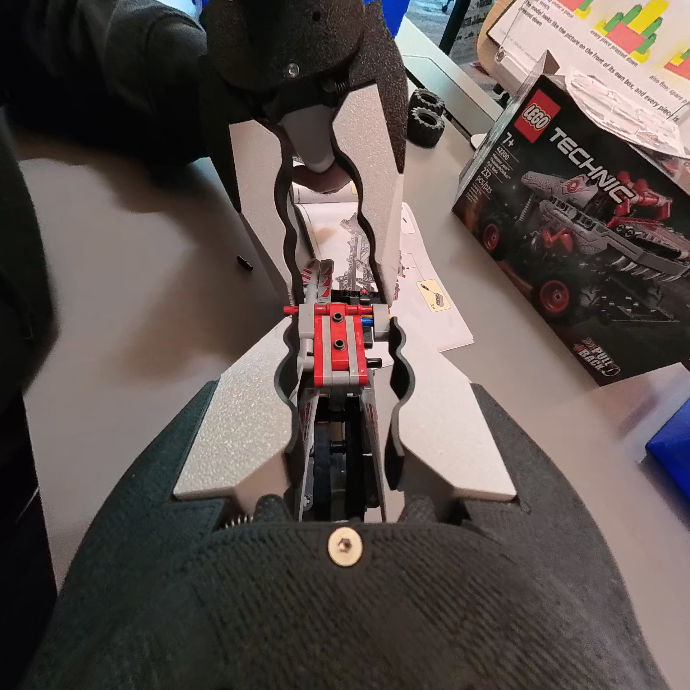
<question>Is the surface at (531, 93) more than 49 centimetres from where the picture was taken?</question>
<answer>no</answer>
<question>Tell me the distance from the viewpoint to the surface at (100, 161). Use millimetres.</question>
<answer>268 millimetres</answer>
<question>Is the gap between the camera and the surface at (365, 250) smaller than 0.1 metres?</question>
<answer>no</answer>
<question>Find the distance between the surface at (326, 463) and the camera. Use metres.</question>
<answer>0.139 metres</answer>
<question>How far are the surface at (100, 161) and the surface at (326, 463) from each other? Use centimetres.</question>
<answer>34.1 centimetres</answer>
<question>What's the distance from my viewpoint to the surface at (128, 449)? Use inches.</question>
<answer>6.9 inches</answer>
